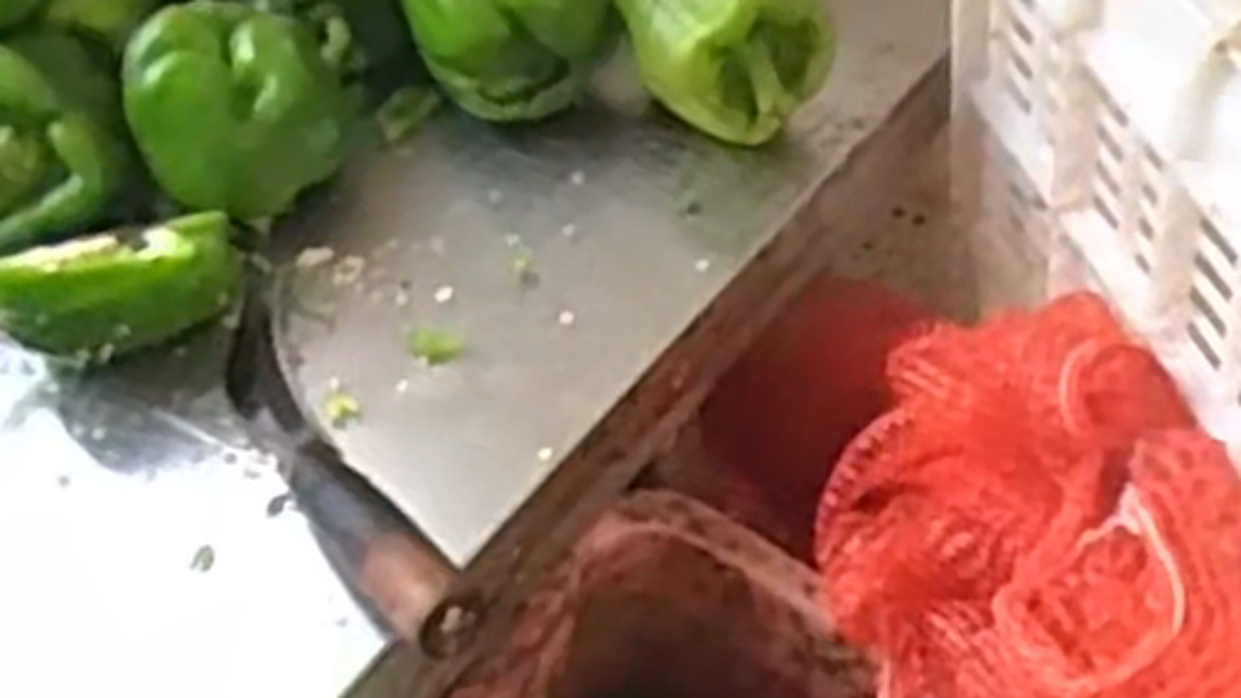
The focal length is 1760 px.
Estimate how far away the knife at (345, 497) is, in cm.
58.2
